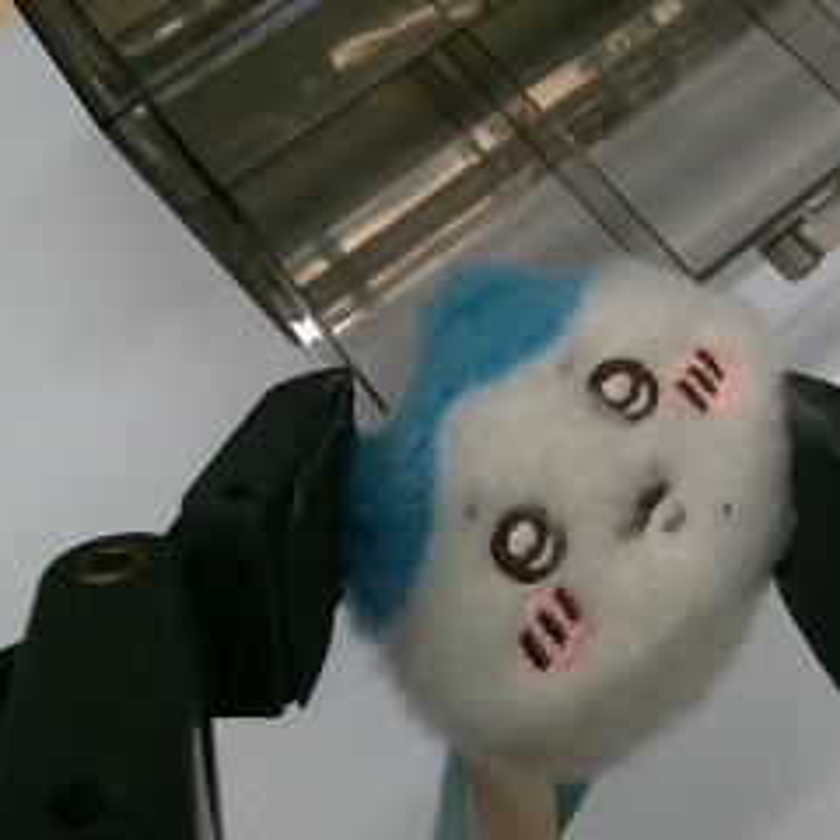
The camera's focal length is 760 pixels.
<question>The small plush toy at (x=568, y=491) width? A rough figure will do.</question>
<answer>Best guess: 0.05 metres.</answer>
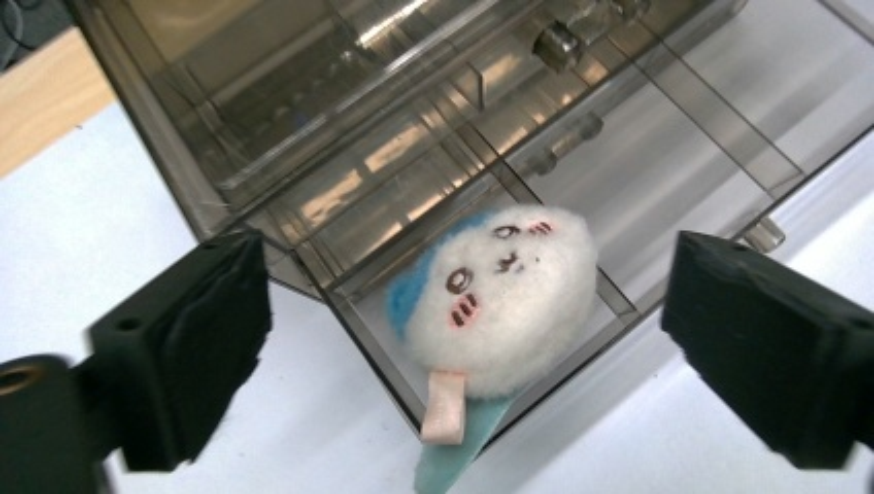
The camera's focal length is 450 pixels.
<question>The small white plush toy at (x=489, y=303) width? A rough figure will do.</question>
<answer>Best guess: 0.06 metres.</answer>
